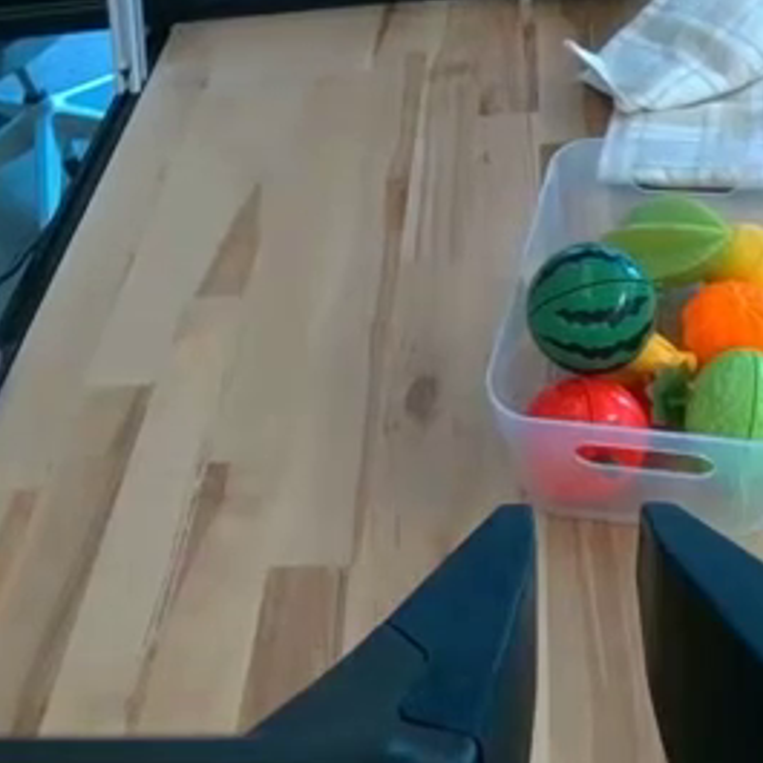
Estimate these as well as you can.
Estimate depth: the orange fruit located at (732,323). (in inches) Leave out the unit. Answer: 17.7
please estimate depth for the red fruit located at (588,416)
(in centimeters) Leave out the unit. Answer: 41.3
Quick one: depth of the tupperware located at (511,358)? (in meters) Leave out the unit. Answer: 0.463
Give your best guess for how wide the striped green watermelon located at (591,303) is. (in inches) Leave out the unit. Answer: 2.3
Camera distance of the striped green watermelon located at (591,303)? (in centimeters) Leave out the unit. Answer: 41.0
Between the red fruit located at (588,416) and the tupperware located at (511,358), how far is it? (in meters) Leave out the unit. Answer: 0.066
